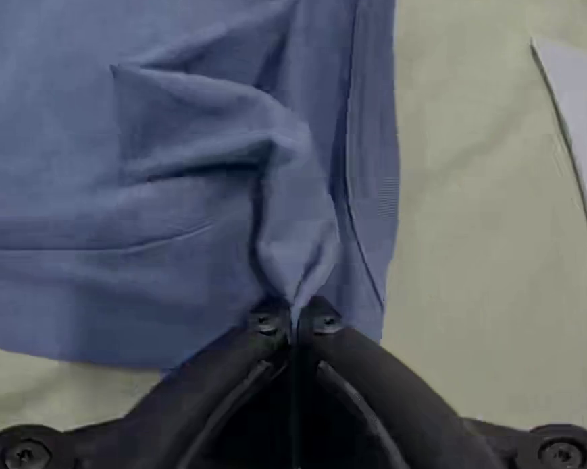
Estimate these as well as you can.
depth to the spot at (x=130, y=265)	4 in
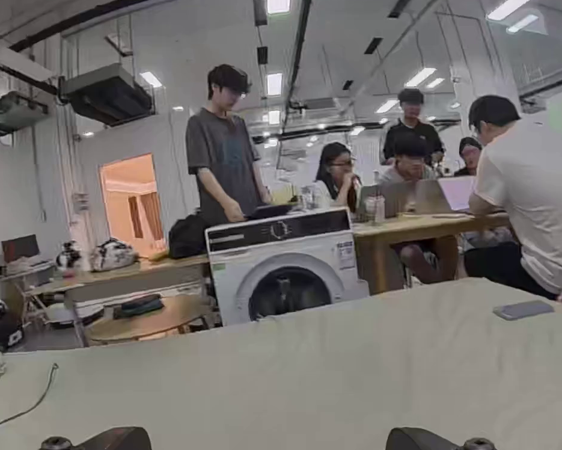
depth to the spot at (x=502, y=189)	43 in
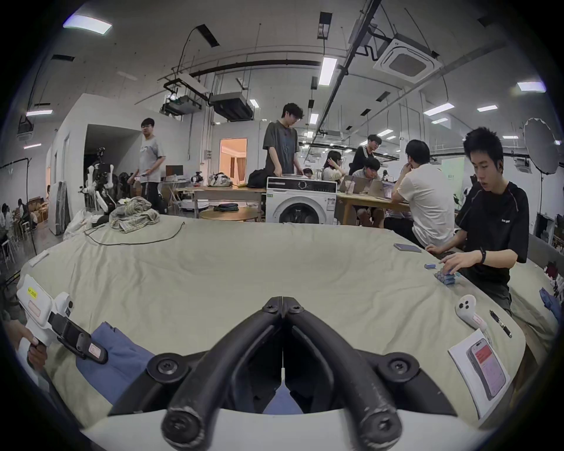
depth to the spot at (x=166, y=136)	163 in
